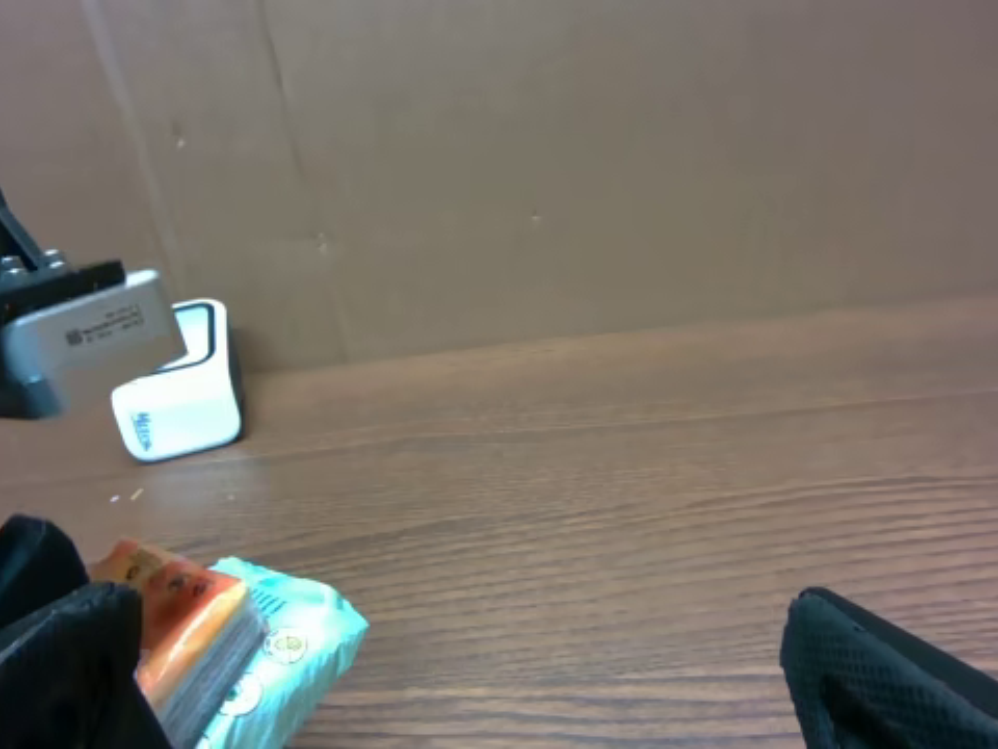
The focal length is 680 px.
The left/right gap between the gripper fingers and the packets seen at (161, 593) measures 9 cm left.
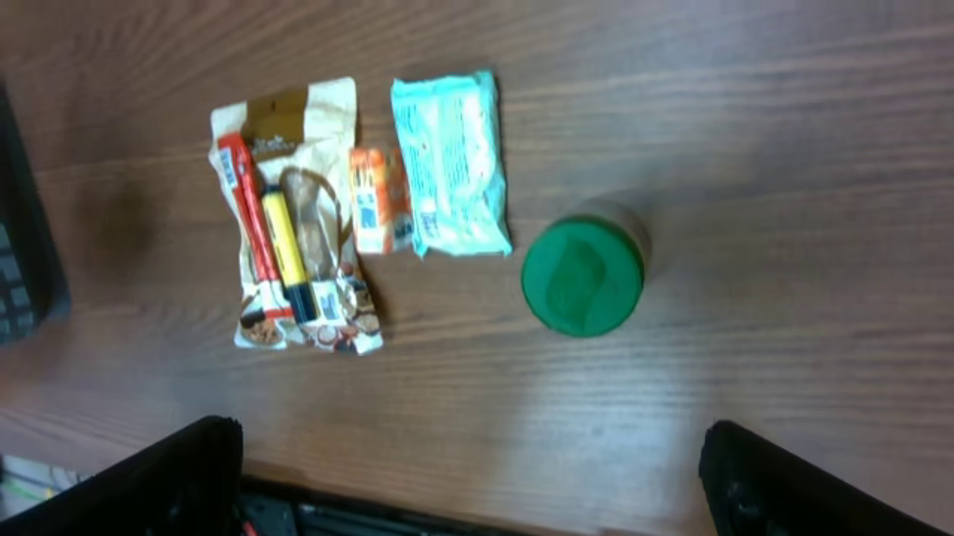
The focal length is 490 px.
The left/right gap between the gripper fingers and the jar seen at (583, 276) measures 6 cm right.
